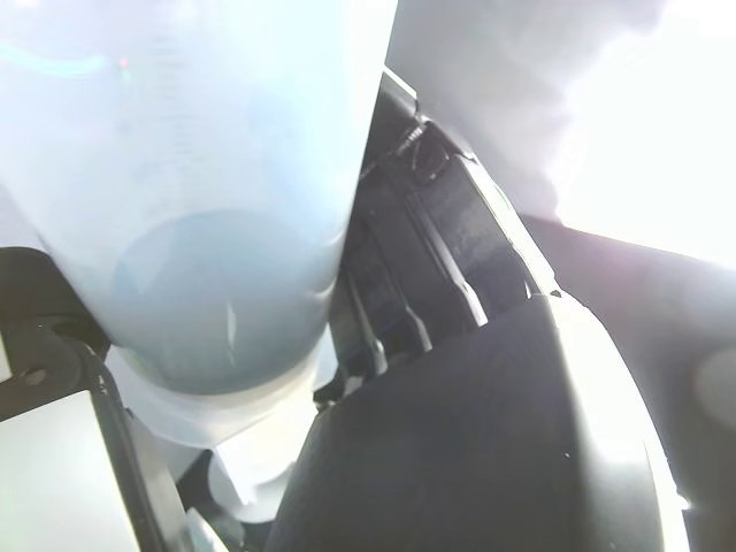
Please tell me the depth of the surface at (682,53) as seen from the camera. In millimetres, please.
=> 301
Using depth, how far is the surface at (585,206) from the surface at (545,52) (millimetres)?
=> 166
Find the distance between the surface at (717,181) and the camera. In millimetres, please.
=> 356
